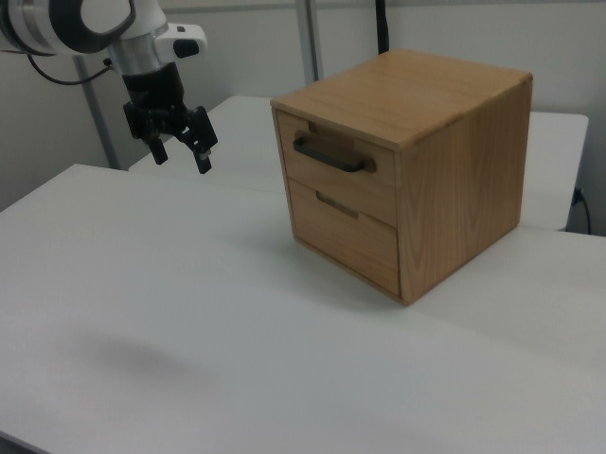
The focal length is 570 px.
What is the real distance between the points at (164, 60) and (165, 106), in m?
0.066
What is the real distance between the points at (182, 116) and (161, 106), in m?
0.033
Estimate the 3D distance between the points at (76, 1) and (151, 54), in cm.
13.1
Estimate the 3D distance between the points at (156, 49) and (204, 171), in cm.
19.3
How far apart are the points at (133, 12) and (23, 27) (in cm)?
12.5
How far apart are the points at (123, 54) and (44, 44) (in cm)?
10.3
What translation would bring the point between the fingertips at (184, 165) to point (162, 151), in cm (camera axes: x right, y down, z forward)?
-3.7, -2.4, 1.5
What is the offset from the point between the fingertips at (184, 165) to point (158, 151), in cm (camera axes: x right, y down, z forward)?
-4.2, -2.3, 0.8
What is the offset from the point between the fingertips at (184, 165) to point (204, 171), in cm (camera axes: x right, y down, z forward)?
3.7, 1.2, -3.0
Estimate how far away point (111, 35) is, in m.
0.671
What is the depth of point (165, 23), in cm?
75.1
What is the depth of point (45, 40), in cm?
64.8
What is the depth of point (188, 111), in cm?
80.4
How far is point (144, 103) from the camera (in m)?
0.786
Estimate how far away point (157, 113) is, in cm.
82.6
